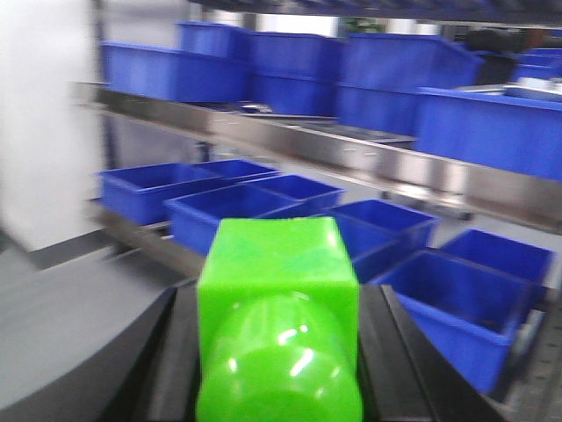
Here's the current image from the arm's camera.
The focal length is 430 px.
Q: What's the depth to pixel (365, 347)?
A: 9.2 centimetres or so.
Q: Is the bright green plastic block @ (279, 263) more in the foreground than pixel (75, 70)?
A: yes
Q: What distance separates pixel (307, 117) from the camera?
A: Somewhere near 169.4 centimetres.
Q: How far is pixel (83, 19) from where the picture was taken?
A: Maybe 194.3 centimetres.
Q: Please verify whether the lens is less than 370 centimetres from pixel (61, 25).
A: yes
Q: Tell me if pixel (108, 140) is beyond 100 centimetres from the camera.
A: yes
